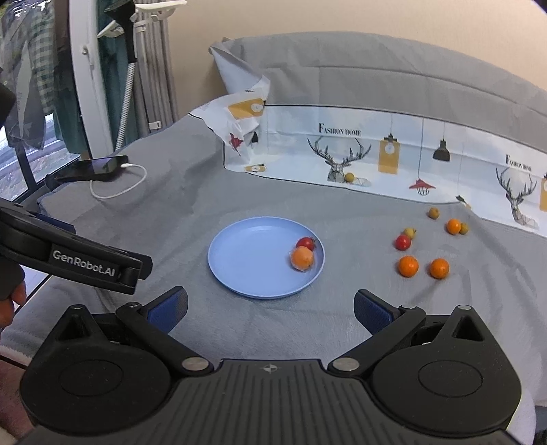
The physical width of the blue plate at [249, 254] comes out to 19 centimeters.
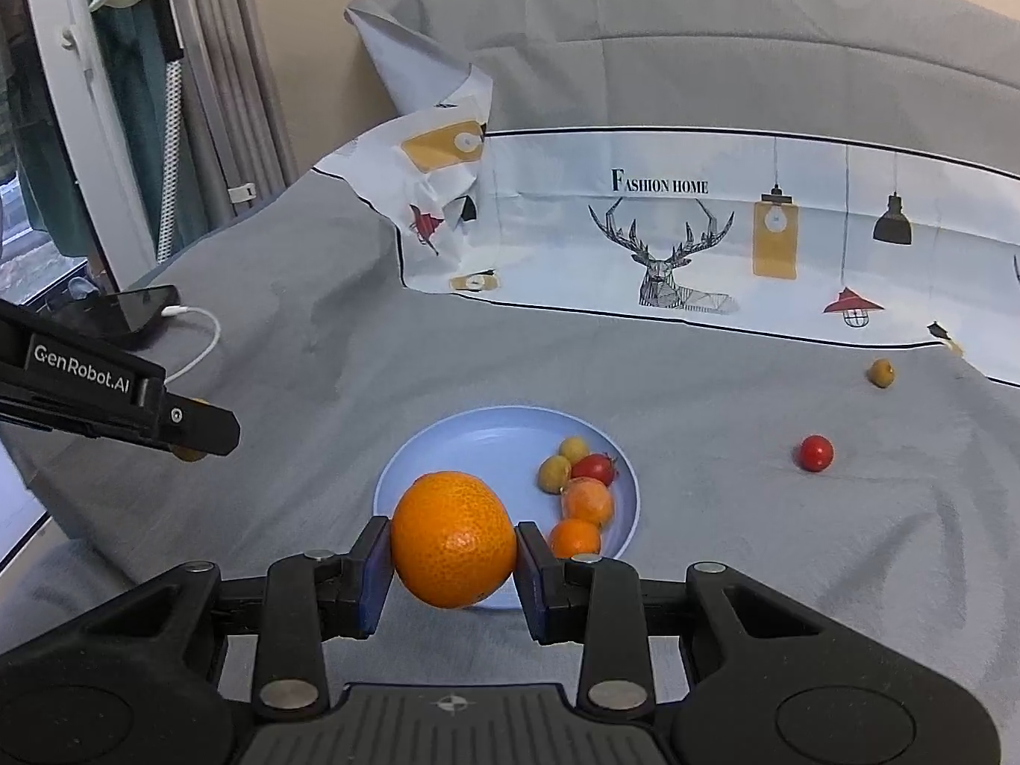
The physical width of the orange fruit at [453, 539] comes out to 3 centimeters.
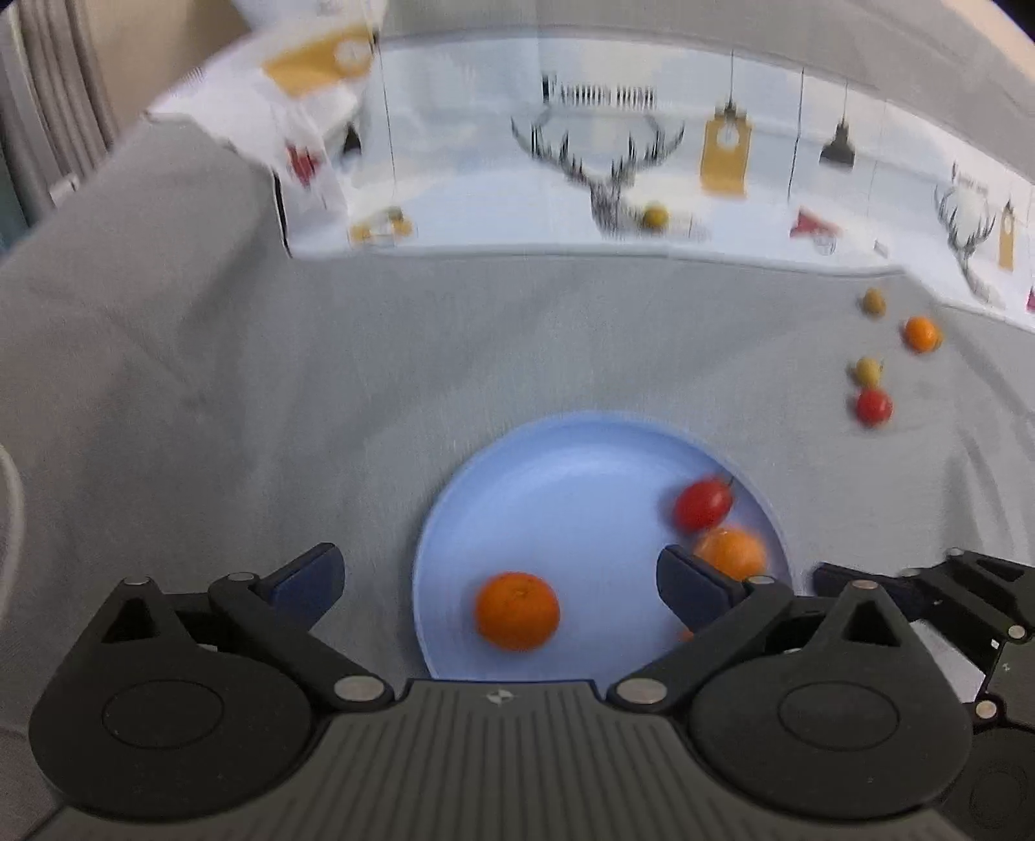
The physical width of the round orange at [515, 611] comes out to 4 centimeters.
